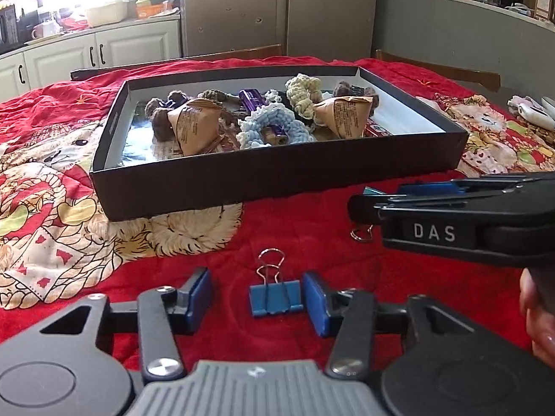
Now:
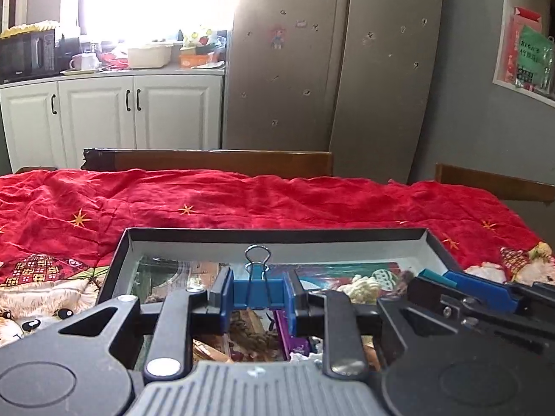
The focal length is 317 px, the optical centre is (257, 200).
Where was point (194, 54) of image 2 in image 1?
[149, 4]
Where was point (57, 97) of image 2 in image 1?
[24, 66]
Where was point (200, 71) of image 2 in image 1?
[157, 18]
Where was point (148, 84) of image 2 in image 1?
[110, 37]
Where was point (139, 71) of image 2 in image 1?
[99, 28]
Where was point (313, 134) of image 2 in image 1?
hidden
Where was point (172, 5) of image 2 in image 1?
out of view
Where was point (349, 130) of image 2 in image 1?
[302, 50]
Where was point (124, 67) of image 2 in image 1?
[84, 27]
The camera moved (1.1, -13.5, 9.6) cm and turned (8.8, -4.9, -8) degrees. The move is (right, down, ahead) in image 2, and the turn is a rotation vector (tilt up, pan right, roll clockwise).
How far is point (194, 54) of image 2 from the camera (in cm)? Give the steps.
Same point in image 1: (149, 4)
Lens distortion: too large to triangulate
Depth ≈ 155.8 cm
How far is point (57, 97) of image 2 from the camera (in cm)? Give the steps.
Same point in image 1: (24, 66)
Lens distortion: too large to triangulate
Depth ≈ 139.5 cm
